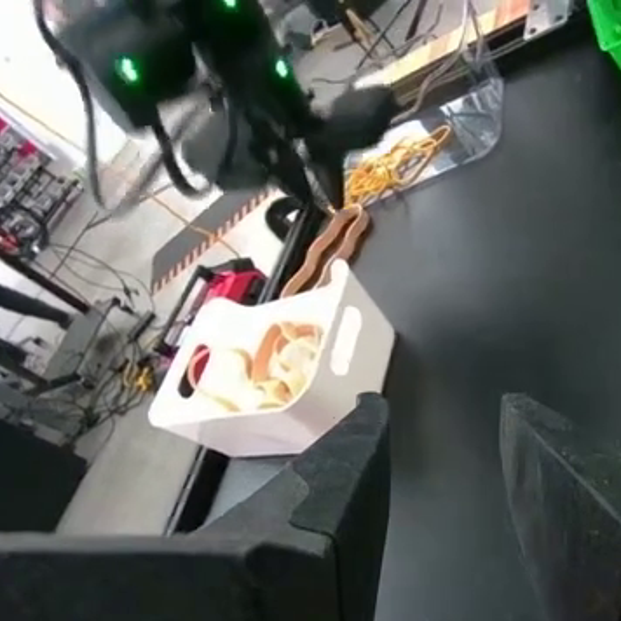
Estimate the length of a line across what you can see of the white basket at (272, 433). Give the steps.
True size ≈ 19.8 cm
Opposite edges: (180, 435), (365, 292)
Apparent size = √((365 - 180)² + (435 - 292)²) = 234 px
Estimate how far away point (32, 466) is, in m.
2.364
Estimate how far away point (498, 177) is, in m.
0.542
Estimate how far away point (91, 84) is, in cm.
35.6
